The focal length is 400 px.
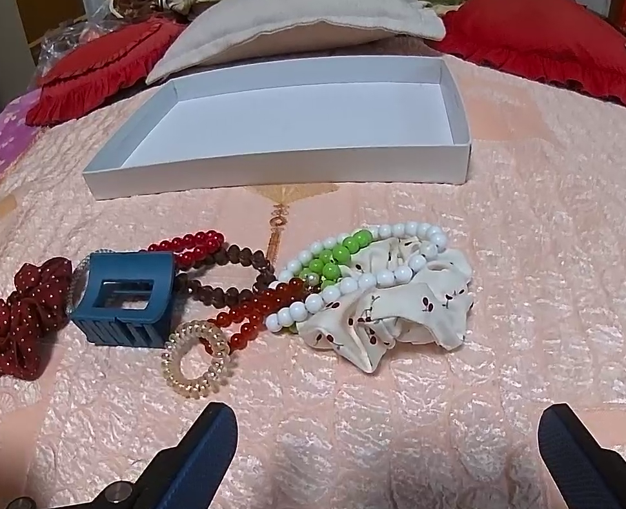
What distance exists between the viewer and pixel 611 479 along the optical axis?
0.180ft

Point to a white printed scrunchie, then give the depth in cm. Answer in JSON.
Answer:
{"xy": [396, 315], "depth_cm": 15.7}

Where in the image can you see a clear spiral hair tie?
(197, 357)

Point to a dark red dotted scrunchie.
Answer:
(22, 315)

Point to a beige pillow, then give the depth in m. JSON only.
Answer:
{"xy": [300, 9], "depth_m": 0.466}

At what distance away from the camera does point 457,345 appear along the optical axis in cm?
17.8

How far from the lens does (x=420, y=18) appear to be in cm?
43.7

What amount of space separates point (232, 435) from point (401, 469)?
86mm

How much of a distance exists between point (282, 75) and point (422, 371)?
1.266 ft

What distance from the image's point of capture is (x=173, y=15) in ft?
2.796

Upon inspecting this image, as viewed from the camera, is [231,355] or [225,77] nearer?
[231,355]

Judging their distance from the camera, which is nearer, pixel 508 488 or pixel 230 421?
pixel 230 421

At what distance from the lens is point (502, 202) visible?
0.260 m

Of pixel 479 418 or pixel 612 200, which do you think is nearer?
pixel 479 418

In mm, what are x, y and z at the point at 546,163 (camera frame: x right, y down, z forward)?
(193, -83, 289)

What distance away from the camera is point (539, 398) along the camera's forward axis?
15.8 cm

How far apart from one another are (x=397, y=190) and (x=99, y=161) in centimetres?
28.5

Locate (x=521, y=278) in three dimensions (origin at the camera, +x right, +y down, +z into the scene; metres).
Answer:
(0.122, 0.012, 0.211)

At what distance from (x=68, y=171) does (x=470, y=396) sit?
475mm

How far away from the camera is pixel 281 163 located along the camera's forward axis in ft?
0.953

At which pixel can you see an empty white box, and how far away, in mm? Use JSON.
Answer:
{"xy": [281, 163], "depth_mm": 290}

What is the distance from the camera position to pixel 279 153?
28.4 centimetres
